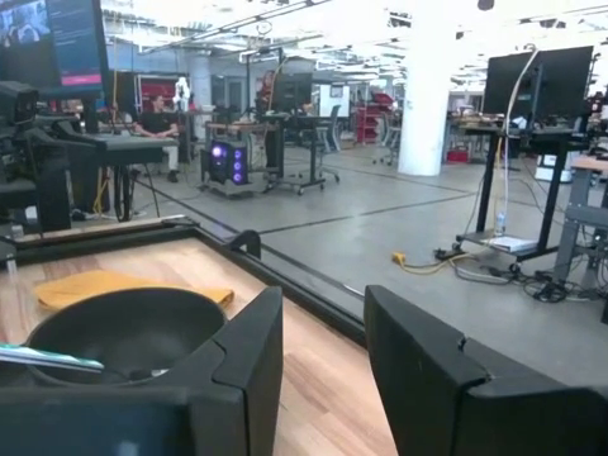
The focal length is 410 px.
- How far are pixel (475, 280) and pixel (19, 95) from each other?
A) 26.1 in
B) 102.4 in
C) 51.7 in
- B
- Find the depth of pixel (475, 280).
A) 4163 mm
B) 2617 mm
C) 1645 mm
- B
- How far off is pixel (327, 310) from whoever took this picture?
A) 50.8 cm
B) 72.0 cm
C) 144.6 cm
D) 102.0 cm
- A
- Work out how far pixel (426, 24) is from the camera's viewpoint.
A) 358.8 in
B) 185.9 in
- B
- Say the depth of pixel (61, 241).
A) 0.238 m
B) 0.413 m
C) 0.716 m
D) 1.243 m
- C
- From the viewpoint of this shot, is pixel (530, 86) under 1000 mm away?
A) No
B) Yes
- A
